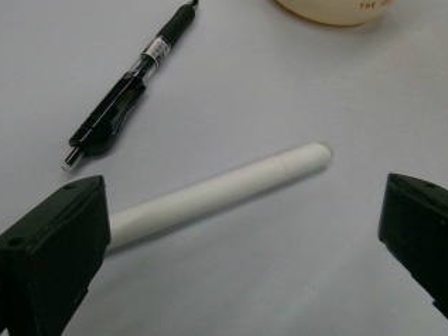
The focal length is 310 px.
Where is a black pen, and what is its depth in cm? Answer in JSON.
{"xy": [130, 85], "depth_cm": 15.7}
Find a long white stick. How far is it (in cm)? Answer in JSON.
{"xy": [219, 191], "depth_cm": 13.2}
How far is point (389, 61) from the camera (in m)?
0.209
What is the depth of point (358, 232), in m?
0.139
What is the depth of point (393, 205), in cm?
7.9
